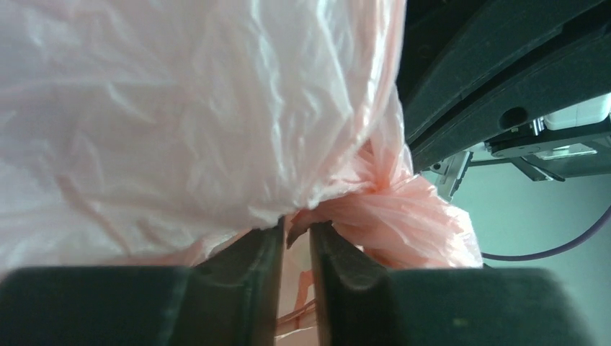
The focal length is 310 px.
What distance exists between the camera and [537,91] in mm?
101

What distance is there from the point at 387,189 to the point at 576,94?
6.8cm

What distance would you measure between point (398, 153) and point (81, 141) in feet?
0.407

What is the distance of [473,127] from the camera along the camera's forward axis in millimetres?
112

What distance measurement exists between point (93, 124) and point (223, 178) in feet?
0.185

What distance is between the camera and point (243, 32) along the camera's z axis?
0.327 feet

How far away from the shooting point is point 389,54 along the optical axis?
0.349 feet

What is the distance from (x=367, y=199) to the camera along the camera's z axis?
121 millimetres

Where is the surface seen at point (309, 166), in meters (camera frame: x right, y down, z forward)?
(0.003, -0.003, 0.109)

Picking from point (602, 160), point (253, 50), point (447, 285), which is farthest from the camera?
point (602, 160)

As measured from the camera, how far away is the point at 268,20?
9.9 centimetres

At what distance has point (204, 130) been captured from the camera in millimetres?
110

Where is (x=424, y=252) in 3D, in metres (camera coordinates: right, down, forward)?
(0.045, 0.028, 0.112)

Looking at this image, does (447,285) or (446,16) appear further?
(446,16)

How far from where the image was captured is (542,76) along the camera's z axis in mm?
98

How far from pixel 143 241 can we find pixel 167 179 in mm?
28

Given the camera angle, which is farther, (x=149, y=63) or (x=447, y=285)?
(x=149, y=63)

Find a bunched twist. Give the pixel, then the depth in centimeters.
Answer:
(382, 184), 12.2 centimeters
